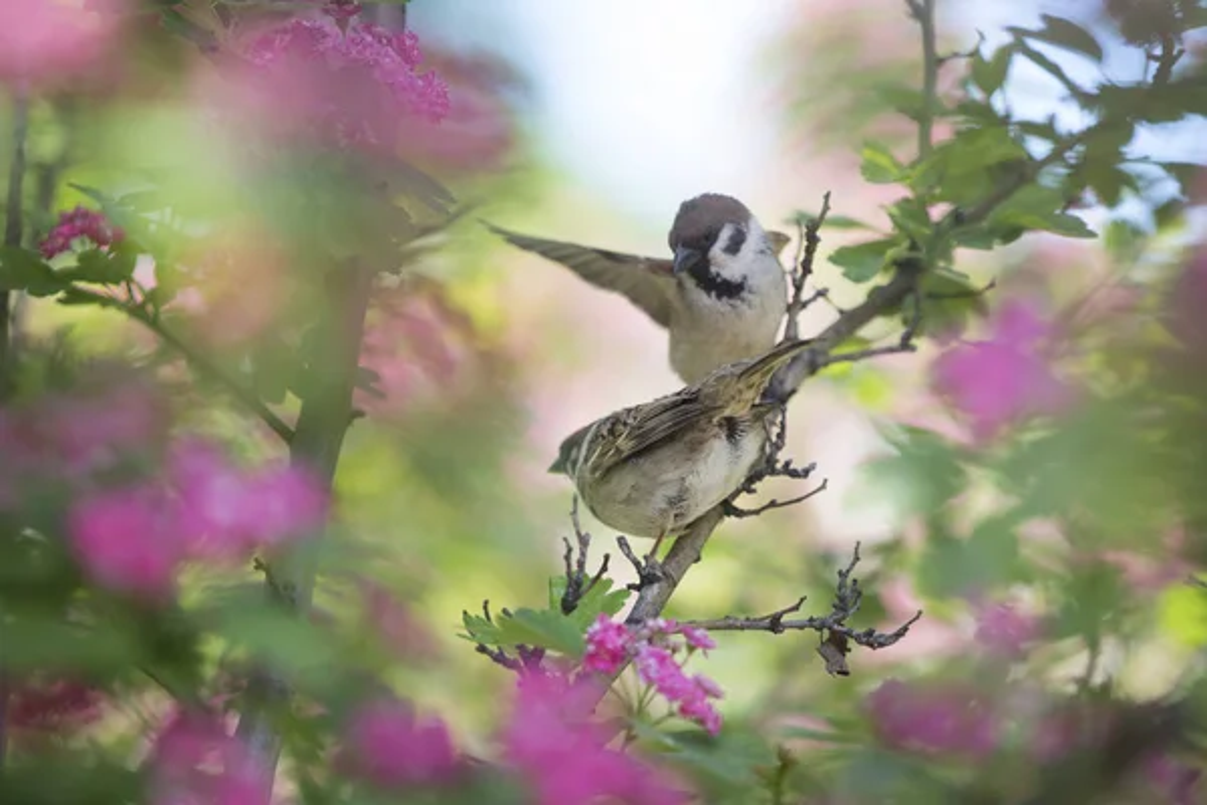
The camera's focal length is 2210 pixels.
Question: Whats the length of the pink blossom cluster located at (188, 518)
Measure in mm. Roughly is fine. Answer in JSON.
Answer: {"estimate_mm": 57}

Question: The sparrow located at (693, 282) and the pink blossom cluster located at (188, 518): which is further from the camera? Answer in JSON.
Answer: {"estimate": "sparrow"}

